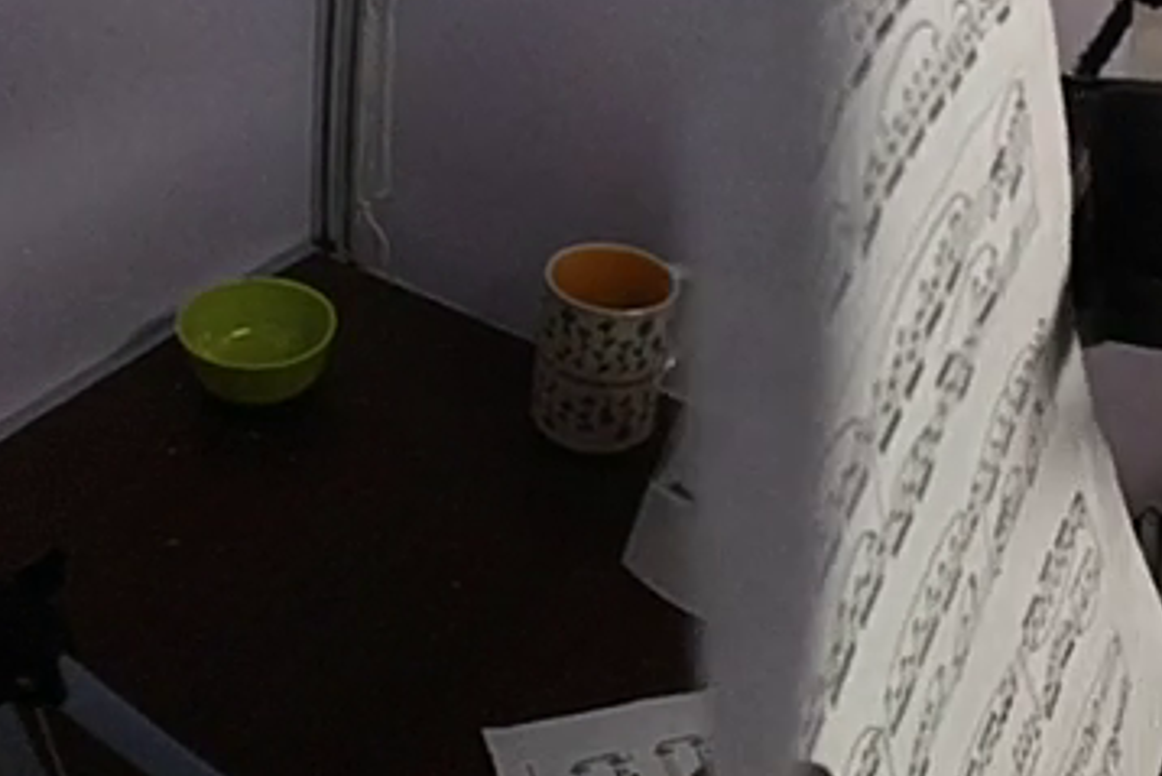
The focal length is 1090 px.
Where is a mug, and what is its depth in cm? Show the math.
Pixel: (608, 310)
Edges: (595, 453), (615, 243)
Span in pixels = √((615 - 595)² + (453 - 243)²) = 211 px
Actual span ≈ 14.2 cm
Distance from the camera = focal length × actual span / span in pixels = 1090 × 14.2 / 211 = 73.4 cm
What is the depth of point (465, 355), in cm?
80.4
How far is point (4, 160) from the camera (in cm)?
58.2
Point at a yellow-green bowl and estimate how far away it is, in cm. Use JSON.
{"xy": [254, 336], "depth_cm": 73.2}
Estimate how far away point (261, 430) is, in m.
0.68
